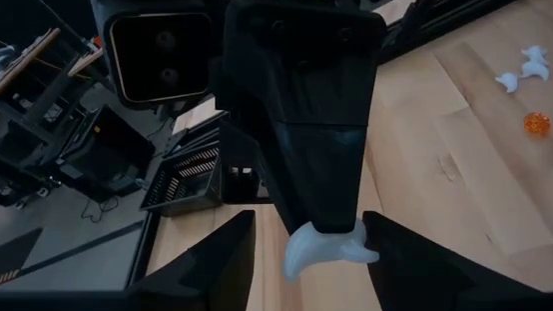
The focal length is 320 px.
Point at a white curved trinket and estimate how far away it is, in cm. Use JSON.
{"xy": [329, 253], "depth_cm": 9.2}
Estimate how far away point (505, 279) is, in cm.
6.3
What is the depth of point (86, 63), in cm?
283.2
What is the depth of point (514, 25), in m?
0.44
